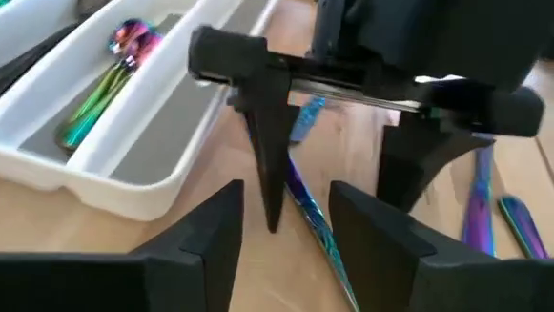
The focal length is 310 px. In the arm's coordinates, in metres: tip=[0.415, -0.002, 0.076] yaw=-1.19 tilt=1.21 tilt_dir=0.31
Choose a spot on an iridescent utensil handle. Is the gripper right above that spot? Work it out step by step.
Iridescent utensil handle: at (514, 210)
Where the gripper would land: (243, 287)
Error right in the image ≈ 0.197 m
Error up in the image ≈ 0.067 m
Image right, in the arm's axes = (cos(yaw), sin(yaw)) = (cos(-1.19), sin(-1.19)) = (0.372, -0.928)
Image up, in the arm's axes = (-sin(yaw), cos(yaw)) = (0.928, 0.372)
Move = error right × image right + error up × image up = 0.197 × (0.372, -0.928) + 0.067 × (0.928, 0.372) = (0.135, -0.158) m
Target = tip + move = (0.415, -0.002) + (0.135, -0.158) = (0.550, -0.160) m
Length of the move = √(0.135² + (-0.158)²) = 0.208 m
Lined up (within 0.02 m)? 0.208 ≥ 0.02, so no
